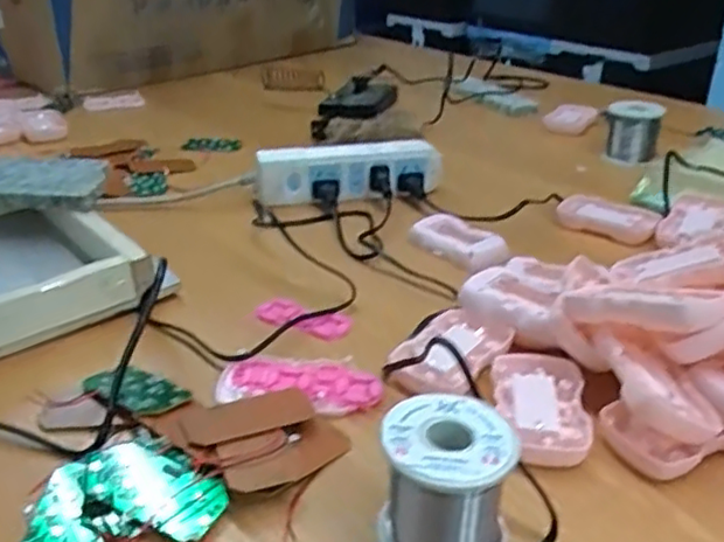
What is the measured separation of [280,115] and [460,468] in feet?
2.857

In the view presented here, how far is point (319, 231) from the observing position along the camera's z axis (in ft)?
2.263

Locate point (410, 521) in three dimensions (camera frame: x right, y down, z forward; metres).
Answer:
(0.023, 0.118, 0.339)

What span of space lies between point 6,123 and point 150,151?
0.716 feet

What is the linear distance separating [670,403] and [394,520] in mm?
165

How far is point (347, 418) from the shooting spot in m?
0.438

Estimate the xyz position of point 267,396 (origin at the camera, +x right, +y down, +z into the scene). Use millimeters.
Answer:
(-58, 77, 442)

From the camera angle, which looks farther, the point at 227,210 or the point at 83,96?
the point at 83,96

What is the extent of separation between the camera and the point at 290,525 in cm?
36.2

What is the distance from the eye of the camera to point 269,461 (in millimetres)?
384

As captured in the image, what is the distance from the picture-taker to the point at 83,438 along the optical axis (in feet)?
1.396

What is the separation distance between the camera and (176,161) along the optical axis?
86.1 cm

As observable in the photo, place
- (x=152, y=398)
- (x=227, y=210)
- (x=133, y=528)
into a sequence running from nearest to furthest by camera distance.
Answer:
(x=133, y=528) → (x=152, y=398) → (x=227, y=210)

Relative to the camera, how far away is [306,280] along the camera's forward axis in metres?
0.560

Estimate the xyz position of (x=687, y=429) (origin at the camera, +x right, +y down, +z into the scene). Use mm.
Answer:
(174, 85, 385)

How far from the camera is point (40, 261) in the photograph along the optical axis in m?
0.626

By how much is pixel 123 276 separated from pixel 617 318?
1.126ft

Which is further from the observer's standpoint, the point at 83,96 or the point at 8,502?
the point at 83,96

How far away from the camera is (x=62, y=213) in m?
0.617

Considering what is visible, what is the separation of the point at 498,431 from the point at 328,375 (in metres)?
0.157

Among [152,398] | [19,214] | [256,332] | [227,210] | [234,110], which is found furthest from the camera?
[234,110]

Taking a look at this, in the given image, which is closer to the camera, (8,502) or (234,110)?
(8,502)

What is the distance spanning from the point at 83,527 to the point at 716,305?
36.1 cm
